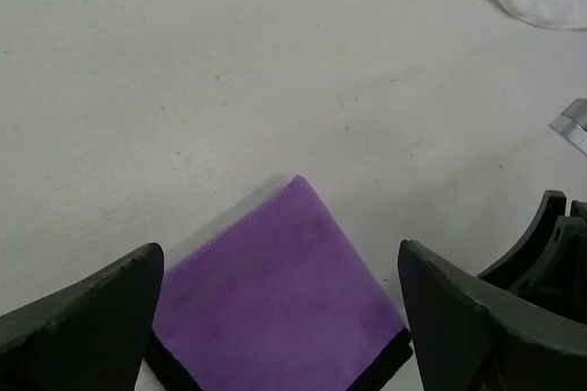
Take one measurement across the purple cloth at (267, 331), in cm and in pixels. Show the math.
Actual span ≈ 13.1 cm
Edges: (199, 383), (362, 261)
Span in pixels = √((362 - 199)² + (383 - 261)²) = 204 px
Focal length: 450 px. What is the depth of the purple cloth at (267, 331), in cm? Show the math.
Depth = focal length × actual span / span in pixels = 450 × 13.1 / 204 = 28.9 cm
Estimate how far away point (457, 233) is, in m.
0.387
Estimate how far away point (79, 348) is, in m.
0.089
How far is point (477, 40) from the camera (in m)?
0.451
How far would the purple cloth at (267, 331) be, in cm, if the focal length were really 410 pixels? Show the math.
Depth = focal length × actual span / span in pixels = 410 × 13.1 / 204 = 26.3 cm
